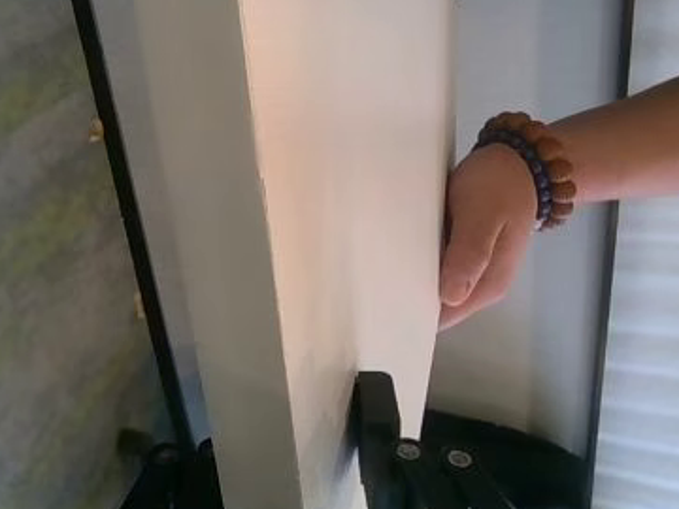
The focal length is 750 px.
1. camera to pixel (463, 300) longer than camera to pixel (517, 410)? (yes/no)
no
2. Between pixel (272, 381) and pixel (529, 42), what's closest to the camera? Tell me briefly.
It's pixel (272, 381).
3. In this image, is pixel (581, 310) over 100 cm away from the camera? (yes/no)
yes
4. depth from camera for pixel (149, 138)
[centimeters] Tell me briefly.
Looks like 150 cm.
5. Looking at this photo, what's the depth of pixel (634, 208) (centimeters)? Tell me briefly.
Estimated at 138 cm.
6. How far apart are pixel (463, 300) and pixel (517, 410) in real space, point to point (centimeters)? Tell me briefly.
Estimated: 133 cm.
